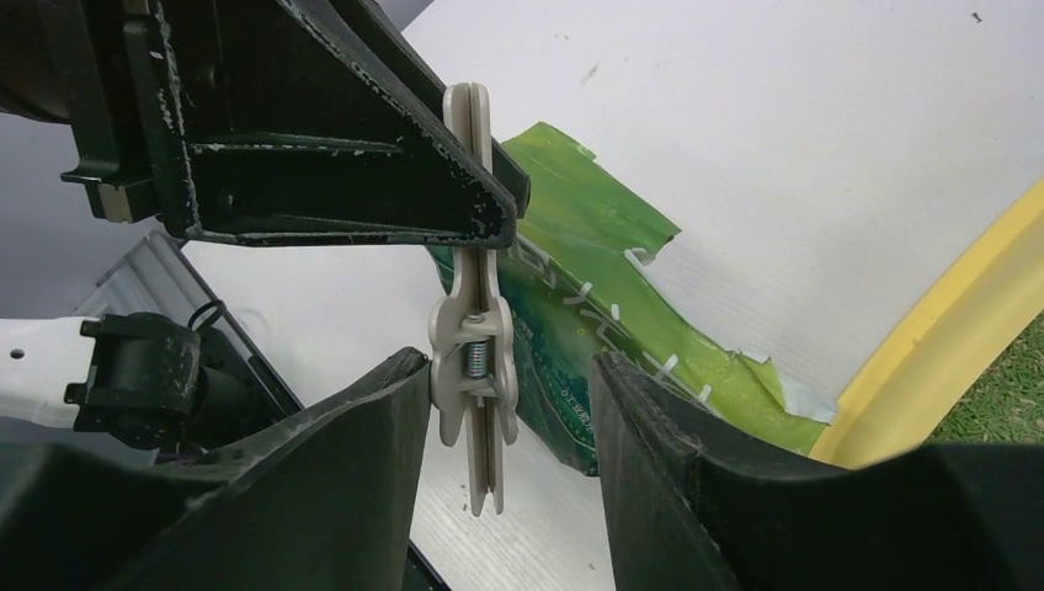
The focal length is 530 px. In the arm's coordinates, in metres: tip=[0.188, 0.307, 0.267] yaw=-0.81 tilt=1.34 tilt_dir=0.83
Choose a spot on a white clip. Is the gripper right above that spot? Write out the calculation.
White clip: at (469, 326)
Spot straight below the gripper: (511, 359)
Gap right in the image ≈ -0.009 m
Gap up in the image ≈ 0.008 m
Image right, in the arm's axes = (cos(yaw), sin(yaw)) = (cos(-0.81), sin(-0.81)) = (0.689, -0.724)
Image up, in the arm's axes = (-sin(yaw), cos(yaw)) = (0.724, 0.689)
Move = gap right · image right + gap up · image up = -0.009 · (0.689, -0.724) + 0.008 · (0.724, 0.689) = (0.000, 0.012) m
New position = tip + move = (0.188, 0.307) + (0.000, 0.012) = (0.188, 0.319) m
Distance to move = √(0.000² + 0.012²) = 0.012 m
Lined up (within 0.02 m)? 0.012 < 0.02, so yes
